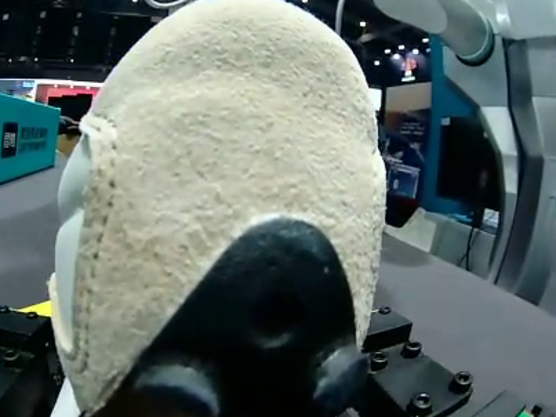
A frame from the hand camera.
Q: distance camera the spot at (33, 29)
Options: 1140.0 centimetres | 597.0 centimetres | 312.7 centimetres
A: 312.7 centimetres
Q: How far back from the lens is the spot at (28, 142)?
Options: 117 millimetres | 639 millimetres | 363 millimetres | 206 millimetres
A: 363 millimetres
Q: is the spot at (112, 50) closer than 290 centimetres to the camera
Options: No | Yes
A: No
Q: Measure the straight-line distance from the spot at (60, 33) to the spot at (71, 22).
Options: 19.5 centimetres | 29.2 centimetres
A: 29.2 centimetres
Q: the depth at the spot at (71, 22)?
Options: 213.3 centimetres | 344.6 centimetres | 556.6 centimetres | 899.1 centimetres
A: 344.6 centimetres
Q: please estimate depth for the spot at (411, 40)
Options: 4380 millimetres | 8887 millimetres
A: 4380 millimetres
